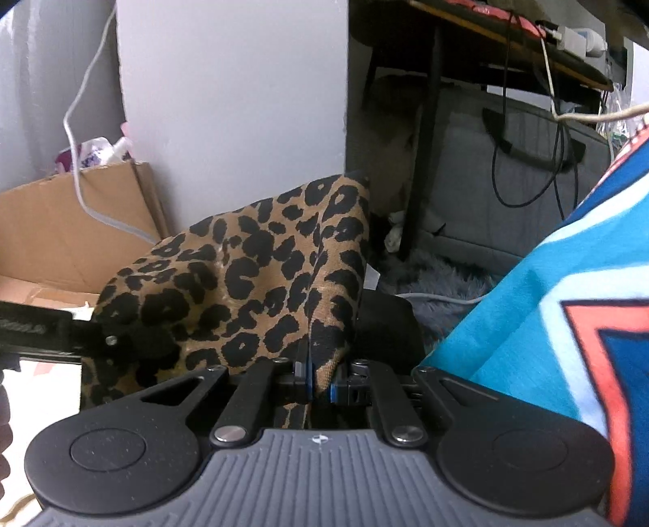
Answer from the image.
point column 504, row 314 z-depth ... 112 millimeters
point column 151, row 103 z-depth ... 233 millimeters
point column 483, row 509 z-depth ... 33 millimeters
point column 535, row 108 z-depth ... 324 millimeters
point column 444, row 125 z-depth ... 402 millimeters
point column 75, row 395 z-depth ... 258 millimeters
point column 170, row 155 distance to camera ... 268 millimeters
